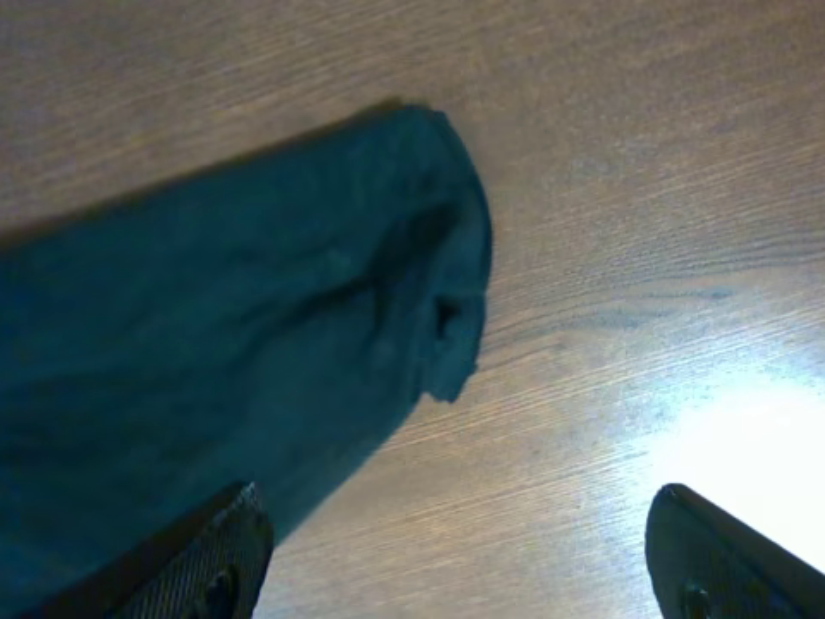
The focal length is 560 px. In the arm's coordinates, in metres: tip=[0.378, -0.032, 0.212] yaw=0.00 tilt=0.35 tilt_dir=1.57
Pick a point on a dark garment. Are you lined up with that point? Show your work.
Dark garment: pixel (203, 344)
Going straight down, the gripper lands at: (457, 340)
Error right in the picture ≈ -0.143 m
Error up in the picture ≈ -0.003 m
Picture right, in the arm's axes = (cos(yaw), sin(yaw)) = (cos(0.00), sin(0.00)) = (1.000, 0.000)
Picture up, in the arm's axes = (-sin(yaw), cos(yaw)) = (0.000, 1.000)
Move = error right · picture right + error up · picture up = -0.143 · (1.000, 0.000) + (-0.003) · (0.000, 1.000) = (-0.143, -0.003) m
New position = tip + move = (0.378, -0.032) + (-0.143, -0.003) = (0.235, -0.035) m
Length of the move = √((-0.143)² + (-0.003)²) = 0.143 m
Lined up (within 0.02 m)? 0.143 ≥ 0.02, so no
